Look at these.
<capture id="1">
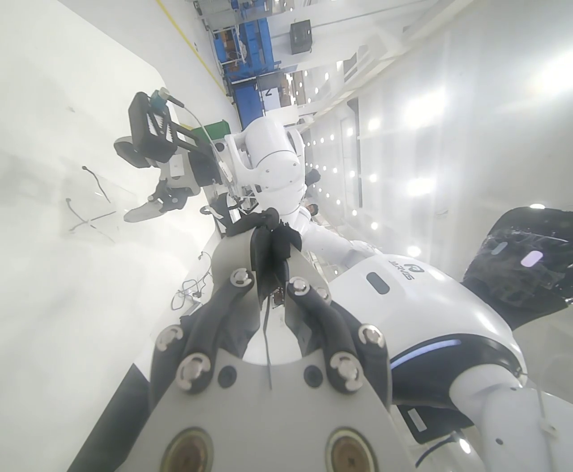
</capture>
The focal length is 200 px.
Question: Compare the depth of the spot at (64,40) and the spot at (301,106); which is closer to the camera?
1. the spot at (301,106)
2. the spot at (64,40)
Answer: 2

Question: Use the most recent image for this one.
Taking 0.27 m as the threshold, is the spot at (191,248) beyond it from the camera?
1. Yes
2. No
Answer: 1

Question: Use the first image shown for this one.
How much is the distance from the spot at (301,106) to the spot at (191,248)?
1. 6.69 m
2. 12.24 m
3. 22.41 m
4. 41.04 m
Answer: 1

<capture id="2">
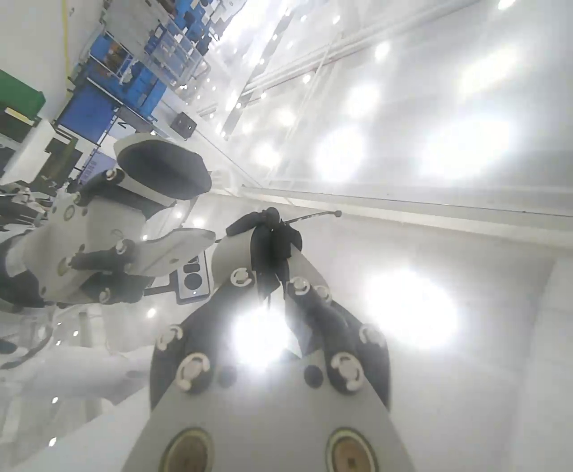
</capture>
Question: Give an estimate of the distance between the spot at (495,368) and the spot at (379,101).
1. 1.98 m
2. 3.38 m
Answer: 2

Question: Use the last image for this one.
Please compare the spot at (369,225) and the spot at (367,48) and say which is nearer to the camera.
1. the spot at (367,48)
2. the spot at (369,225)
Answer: 2

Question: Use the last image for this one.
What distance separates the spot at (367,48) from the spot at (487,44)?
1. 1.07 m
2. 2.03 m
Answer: 2

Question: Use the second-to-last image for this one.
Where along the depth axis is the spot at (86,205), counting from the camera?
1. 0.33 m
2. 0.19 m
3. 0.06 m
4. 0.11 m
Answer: 1

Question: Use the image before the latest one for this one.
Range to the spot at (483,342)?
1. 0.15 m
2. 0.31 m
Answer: 2

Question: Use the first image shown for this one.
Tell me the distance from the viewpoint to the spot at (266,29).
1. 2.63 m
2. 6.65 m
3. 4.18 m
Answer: 3

